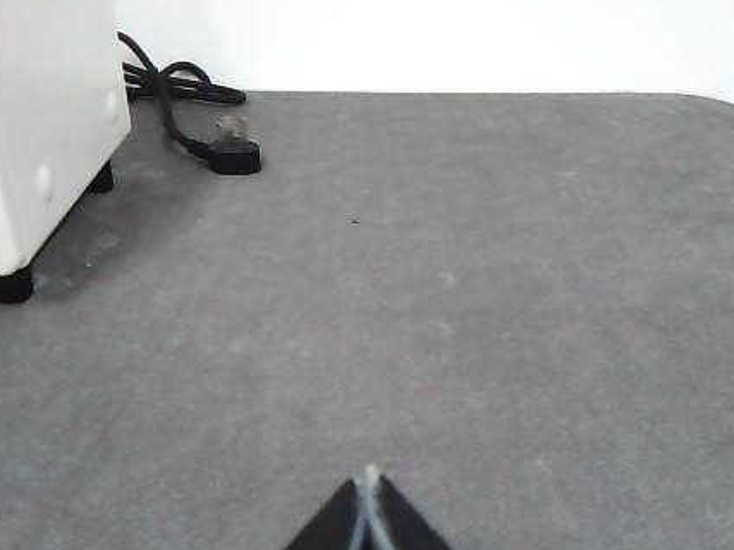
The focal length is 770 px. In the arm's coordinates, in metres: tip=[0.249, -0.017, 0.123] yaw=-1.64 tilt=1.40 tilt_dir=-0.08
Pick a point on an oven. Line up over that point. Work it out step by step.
Oven: pixel (18, 91)
Going straight down, the gripper lands: below the image
Error right in the image ≈ -0.163 m
Error up in the image ≈ 0.265 m
Image right, in the arm's axes = (cos(yaw), sin(yaw)) = (cos(-1.64), sin(-1.64)) = (-0.069, -0.998)
Image up, in the arm's axes = (-sin(yaw), cos(yaw)) = (0.998, -0.069)
Move = error right * image right + error up * image up = -0.163 * (-0.069, -0.998) + 0.265 * (0.998, -0.069) = (0.276, 0.144) m
Goal = tip + move = (0.249, -0.017) + (0.276, 0.144) = (0.525, 0.127) m
Distance to move = sqrt(0.276^2 + 0.144^2) = 0.311 m
Lined up to begin with (within 0.02 m)? 0.311 >= 0.02, so no
